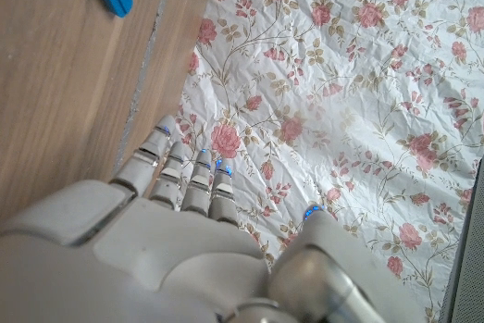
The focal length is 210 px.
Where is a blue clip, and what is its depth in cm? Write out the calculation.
Position in the image: (121, 3)
Opposite edges: (105, 3), (132, 3)
Apparent size = 132 - 105 = 27 px
Real size ≈ 2.3 cm
Distance from the camera = focal length × real size / apparent size = 210 × 2.3 / 27 = 17.9 cm
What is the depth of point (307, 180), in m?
0.538
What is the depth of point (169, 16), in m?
0.304
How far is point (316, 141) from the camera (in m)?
0.540
